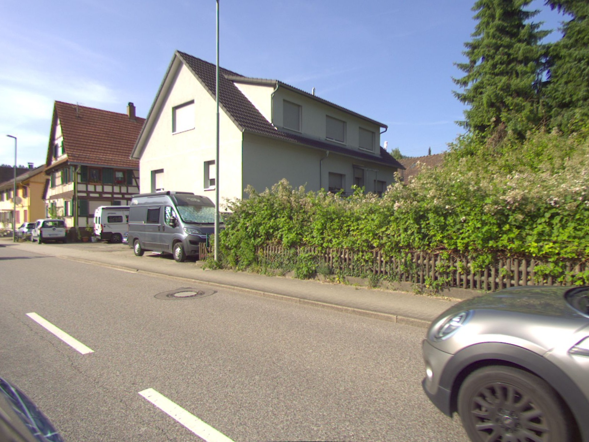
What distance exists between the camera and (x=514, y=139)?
41.1ft

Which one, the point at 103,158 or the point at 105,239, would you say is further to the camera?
the point at 103,158

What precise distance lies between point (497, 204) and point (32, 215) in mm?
43377

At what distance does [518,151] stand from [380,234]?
804 centimetres

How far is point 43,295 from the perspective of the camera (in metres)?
8.35

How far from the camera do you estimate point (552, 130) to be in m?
12.1

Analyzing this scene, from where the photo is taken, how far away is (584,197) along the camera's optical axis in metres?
5.41

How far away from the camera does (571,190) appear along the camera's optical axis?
5403mm

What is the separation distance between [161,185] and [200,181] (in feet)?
13.3

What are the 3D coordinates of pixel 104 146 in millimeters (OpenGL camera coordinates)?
(-15642, 6003, -31093)

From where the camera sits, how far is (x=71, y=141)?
29474 mm

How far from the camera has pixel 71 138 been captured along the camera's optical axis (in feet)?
97.7

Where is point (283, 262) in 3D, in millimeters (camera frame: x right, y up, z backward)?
(-273, -1012, -9344)

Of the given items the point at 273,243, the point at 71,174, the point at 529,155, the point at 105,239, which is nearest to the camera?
the point at 273,243

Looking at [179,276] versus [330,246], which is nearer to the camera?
[330,246]

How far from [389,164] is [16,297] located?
20.3 meters

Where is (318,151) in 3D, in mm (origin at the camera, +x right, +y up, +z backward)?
(1238, 3394, -18478)

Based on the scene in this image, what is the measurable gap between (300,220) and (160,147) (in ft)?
42.1

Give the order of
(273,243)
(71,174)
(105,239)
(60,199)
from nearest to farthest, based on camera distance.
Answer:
(273,243) < (105,239) < (71,174) < (60,199)

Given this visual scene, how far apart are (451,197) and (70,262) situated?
15.1 metres

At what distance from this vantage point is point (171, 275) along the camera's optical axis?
10.3m

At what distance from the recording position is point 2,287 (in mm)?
9534

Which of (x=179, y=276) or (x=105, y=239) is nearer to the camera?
(x=179, y=276)
